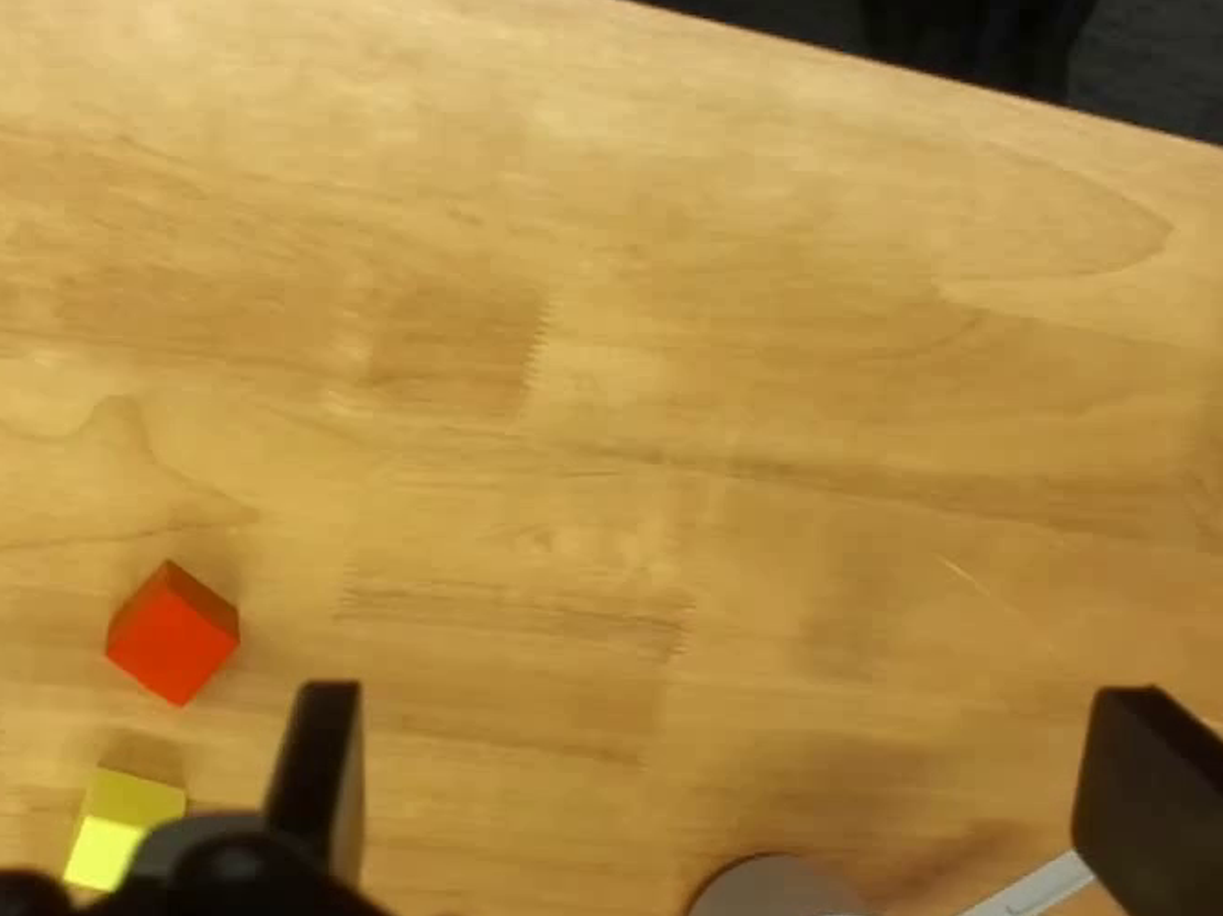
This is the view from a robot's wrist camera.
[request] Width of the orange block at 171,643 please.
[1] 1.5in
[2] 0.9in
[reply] [1] 1.5in
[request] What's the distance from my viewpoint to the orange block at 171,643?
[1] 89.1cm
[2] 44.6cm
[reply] [2] 44.6cm
